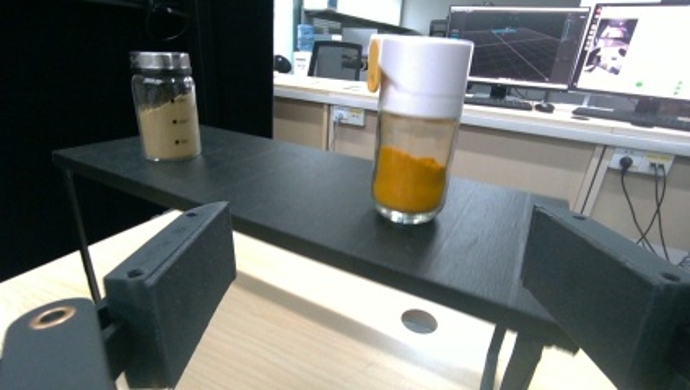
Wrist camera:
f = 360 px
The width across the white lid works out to 6.4 cm.
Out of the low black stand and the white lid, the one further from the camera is the low black stand.
